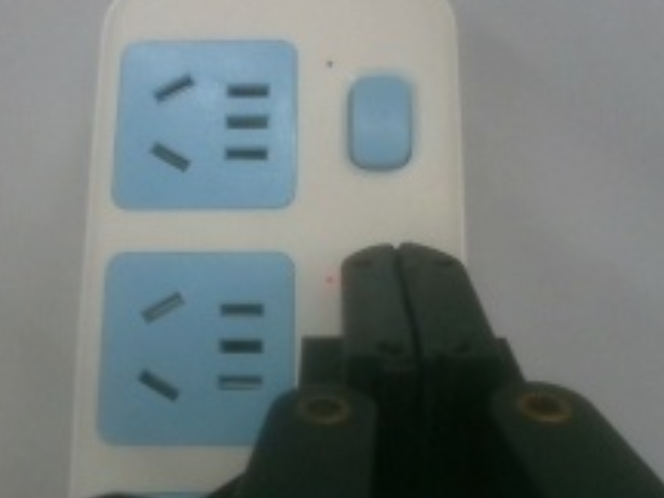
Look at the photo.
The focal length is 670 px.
Input: Locate a white power strip and estimate the distance from the camera (inches).
Output: 281,216, 5 inches
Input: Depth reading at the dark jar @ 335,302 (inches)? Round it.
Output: Not in frame.
Input: Which is the more distant of the surface at 604,50 and the surface at 456,333?
Output: surface at 604,50
Input: Point to a blue switch.
Output: 379,121
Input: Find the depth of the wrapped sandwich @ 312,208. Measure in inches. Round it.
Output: Not in view.
